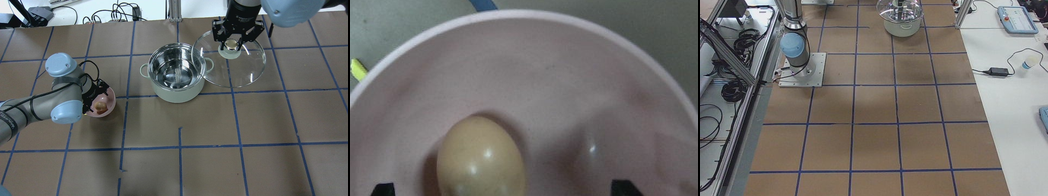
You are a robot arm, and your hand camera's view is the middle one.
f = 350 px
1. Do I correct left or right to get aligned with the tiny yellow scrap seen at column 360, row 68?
left
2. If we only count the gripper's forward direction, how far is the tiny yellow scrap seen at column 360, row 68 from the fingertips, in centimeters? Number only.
3.9
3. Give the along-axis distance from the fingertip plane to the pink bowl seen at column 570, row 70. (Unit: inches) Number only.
0.3
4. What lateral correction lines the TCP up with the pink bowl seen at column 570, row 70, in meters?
right by 0.032
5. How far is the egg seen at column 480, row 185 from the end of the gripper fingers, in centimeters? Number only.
0.9
